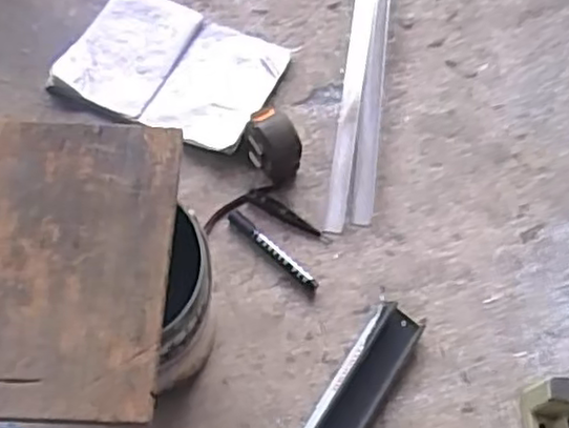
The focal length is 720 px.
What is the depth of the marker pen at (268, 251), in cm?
89.3
